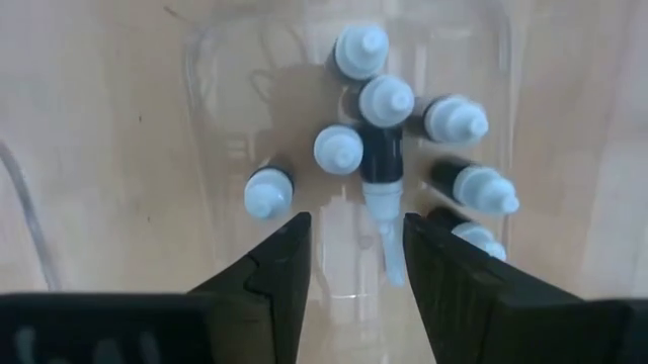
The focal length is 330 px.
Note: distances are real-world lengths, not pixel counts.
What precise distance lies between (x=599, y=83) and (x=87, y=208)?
0.248 meters

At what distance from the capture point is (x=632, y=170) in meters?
0.160

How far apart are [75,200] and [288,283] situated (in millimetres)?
138

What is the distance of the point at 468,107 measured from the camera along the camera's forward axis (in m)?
0.111

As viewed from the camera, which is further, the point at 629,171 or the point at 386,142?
the point at 629,171

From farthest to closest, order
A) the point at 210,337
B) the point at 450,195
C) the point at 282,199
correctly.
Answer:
the point at 450,195 → the point at 282,199 → the point at 210,337

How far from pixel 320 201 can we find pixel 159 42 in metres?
0.100

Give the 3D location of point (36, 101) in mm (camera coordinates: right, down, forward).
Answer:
(-125, -35, 143)

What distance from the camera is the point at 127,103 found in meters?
0.144

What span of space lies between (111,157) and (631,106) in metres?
0.244

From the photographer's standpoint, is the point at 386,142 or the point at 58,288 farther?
the point at 58,288

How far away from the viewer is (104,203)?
0.154 m

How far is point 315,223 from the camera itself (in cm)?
16.1

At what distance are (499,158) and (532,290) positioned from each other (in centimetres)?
11.1

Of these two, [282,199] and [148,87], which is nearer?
[282,199]

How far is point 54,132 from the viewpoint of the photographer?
0.479 feet

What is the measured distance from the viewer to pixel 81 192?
153mm

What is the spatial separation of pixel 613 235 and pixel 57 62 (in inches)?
10.98

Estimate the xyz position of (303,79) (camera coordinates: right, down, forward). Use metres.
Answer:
(-0.008, -0.045, 0.145)

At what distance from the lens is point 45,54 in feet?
0.454

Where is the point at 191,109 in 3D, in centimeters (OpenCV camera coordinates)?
(-5.8, -3.2, 14.6)

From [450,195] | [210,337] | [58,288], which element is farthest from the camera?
[58,288]

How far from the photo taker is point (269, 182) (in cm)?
12.1
